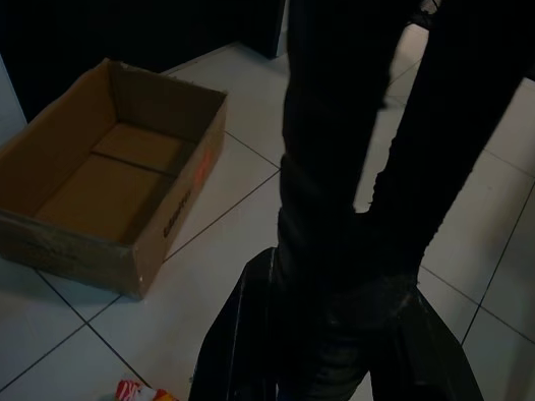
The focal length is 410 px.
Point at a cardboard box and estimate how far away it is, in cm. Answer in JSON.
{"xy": [136, 180], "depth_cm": 93.9}
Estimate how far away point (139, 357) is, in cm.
72.3
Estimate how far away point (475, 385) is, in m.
0.067
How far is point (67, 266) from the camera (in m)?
0.746
